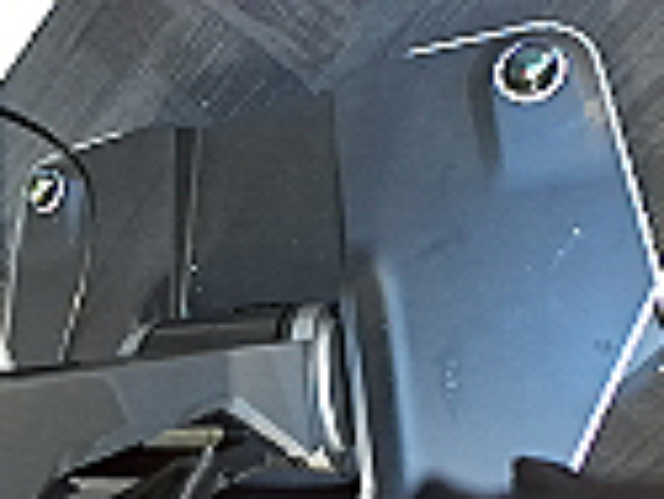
Give the 3D distance separating the spot at 347,50 and the spot at 151,151. Tell me briefly.
=> About 40.0 centimetres.
Give the 3D distance separating the spot at 193,225 and the spot at 528,411. Tell me briefly.
=> About 37.2 centimetres.
Give the 3D distance separating the spot at 353,379 and the spot at 66,289. Tell me briefly.
=> About 35.6 centimetres.
How far off is the spot at 193,225 from whoever took this picture? Tell me briefly.
=> Close to 51.7 centimetres.
